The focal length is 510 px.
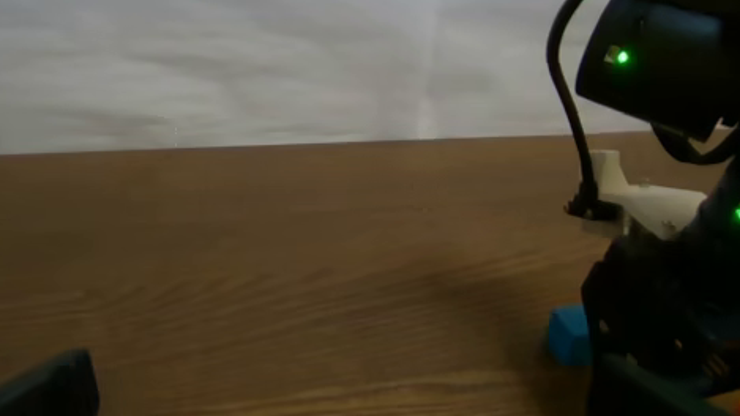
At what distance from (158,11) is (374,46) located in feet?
0.814

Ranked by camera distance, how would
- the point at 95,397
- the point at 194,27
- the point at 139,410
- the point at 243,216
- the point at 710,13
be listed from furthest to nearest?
the point at 194,27 > the point at 243,216 > the point at 139,410 > the point at 710,13 > the point at 95,397

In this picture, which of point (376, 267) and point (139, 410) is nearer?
point (139, 410)

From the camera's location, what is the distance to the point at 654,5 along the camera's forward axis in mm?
204

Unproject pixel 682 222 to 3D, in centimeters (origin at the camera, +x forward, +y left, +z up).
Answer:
(26.7, -15.7, -0.7)

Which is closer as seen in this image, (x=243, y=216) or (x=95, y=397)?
(x=95, y=397)

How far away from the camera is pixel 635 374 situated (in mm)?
89

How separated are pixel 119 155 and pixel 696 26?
57.0cm

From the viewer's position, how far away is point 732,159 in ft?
0.726

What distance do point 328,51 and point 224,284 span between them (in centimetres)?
32.8

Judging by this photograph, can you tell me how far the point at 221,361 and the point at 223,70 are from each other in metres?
0.370

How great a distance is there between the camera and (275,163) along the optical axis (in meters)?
0.599

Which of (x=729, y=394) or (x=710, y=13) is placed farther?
(x=729, y=394)

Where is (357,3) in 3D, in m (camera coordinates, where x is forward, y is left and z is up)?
(0.583, 0.015, 0.235)

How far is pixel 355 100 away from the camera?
64.3 centimetres

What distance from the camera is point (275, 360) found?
1.103 feet

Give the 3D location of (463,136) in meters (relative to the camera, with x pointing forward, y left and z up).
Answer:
(0.712, -0.127, 0.099)

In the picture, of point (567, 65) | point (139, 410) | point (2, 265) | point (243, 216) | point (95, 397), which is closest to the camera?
point (95, 397)

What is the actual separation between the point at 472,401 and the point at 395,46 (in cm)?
43.5

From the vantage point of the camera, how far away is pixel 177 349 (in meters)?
0.336

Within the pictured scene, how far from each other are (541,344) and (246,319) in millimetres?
211

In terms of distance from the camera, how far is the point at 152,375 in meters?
0.315

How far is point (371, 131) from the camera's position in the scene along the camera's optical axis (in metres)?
0.672
